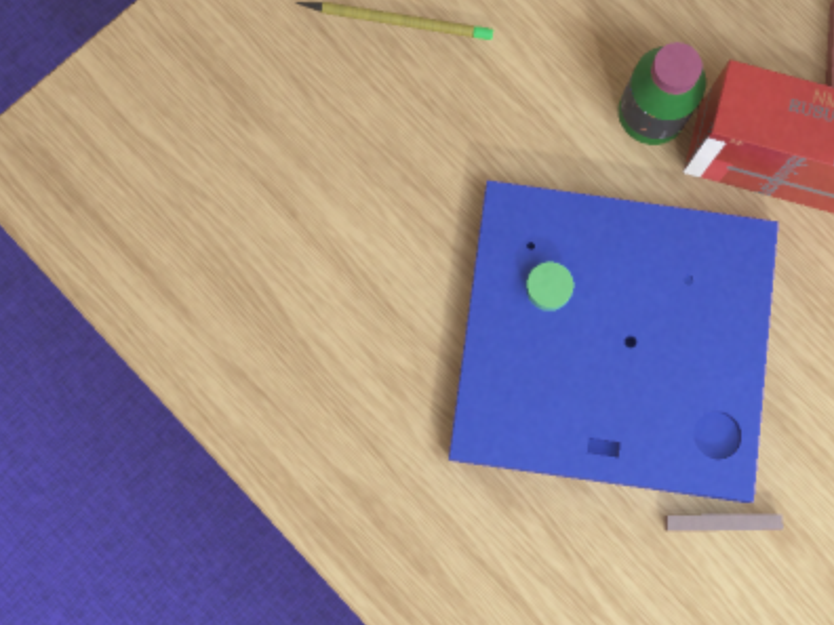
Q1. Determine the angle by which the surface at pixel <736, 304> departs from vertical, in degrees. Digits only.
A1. 90

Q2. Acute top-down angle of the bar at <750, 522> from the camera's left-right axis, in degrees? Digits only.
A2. 0

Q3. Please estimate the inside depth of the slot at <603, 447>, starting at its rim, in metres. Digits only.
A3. 0.01

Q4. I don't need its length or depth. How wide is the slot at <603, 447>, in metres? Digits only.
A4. 0.01

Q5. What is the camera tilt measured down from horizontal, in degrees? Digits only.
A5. 80

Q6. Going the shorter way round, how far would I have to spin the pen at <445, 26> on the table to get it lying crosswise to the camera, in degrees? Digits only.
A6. 9

